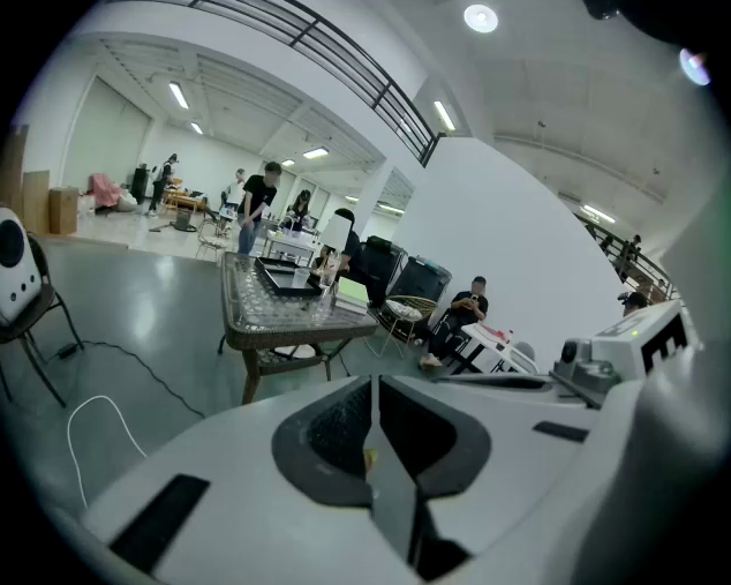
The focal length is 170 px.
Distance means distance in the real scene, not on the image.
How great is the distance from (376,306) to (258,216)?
214.8 cm

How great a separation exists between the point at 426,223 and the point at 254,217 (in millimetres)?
2749

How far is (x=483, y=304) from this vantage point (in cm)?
209.4

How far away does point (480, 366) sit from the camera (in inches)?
83.30

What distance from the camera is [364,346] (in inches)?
69.30

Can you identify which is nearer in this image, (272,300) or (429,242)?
(272,300)

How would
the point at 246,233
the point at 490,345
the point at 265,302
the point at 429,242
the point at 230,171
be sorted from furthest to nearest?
the point at 230,171
the point at 429,242
the point at 246,233
the point at 490,345
the point at 265,302

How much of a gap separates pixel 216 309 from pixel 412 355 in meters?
2.04

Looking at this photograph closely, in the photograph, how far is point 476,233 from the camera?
2.35m

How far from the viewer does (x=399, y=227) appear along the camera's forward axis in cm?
332.6

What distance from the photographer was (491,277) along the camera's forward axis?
7.150 feet

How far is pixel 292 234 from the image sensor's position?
2.45 metres

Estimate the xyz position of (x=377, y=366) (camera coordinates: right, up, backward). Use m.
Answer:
(0.111, -0.688, -1.544)

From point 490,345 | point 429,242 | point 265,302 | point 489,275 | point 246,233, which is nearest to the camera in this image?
point 265,302

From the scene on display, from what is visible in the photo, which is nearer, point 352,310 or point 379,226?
point 352,310

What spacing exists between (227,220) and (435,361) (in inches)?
188.74

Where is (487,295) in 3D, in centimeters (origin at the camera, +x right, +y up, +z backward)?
(174.6, -4.9, -219.9)

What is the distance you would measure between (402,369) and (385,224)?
4013mm

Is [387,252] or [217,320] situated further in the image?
[387,252]

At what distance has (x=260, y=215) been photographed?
2.04 m

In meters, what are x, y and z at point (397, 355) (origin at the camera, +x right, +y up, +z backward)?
(0.349, -0.704, -1.844)

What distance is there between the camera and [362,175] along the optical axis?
4201 millimetres

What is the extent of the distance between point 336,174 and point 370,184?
8.153 feet
